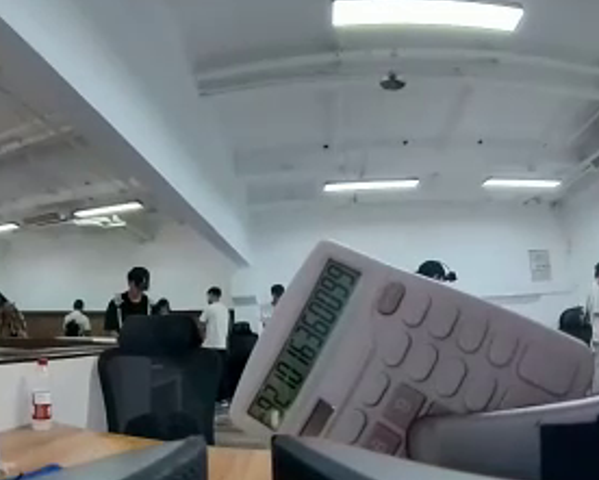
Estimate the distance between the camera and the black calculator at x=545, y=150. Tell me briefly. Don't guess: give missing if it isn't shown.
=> missing
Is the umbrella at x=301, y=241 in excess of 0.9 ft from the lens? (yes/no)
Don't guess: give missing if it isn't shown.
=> missing
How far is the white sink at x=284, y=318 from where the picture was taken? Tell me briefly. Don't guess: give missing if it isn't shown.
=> missing
